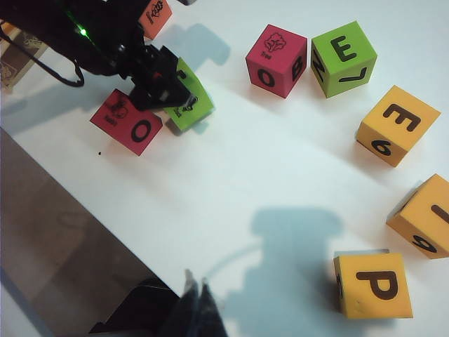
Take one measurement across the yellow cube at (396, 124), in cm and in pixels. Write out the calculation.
True size ~ 5.0 cm
Edges: (374, 106), (416, 141)
Size in pixels = sqrt((416 - 374)**2 + (141 - 106)**2) = 55 px
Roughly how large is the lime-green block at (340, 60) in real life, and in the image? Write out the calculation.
True size ~ 6.9 cm
Edges: (313, 71), (372, 47)
Size in pixels = sqrt((372 - 313)**2 + (71 - 47)**2) = 64 px
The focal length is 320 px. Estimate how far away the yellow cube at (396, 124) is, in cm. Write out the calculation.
Depth = focal length * true size / size in pixels = 320 * 5.0 / 55 = 29.1 cm
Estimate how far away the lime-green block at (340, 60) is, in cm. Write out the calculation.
Depth = focal length * true size / size in pixels = 320 * 6.9 / 64 = 34.5 cm
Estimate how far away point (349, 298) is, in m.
0.264
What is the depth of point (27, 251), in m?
1.243
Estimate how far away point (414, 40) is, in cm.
37.9
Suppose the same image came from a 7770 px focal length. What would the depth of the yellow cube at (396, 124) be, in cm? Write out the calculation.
Depth = focal length * true size / size in pixels = 7770 * 5.0 / 55 = 706.4 cm
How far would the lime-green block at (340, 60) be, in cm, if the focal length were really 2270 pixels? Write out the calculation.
Depth = focal length * true size / size in pixels = 2270 * 6.9 / 64 = 244.7 cm
